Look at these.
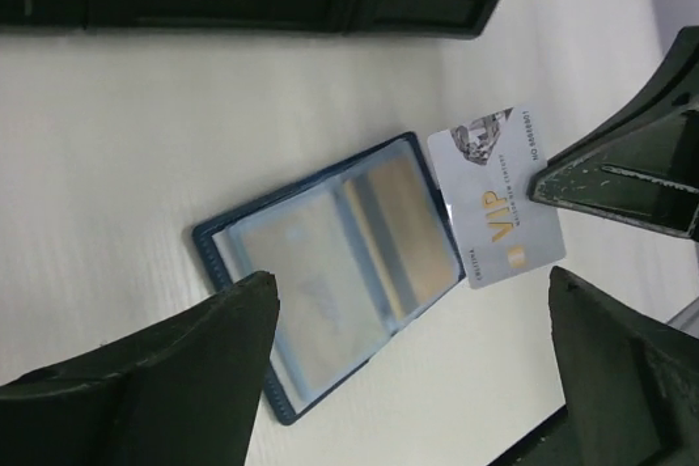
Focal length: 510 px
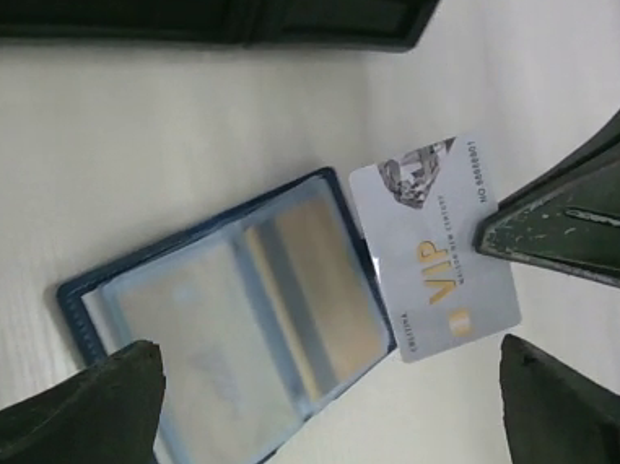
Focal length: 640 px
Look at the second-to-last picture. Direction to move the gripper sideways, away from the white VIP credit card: left.
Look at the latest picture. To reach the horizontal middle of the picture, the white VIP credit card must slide left.
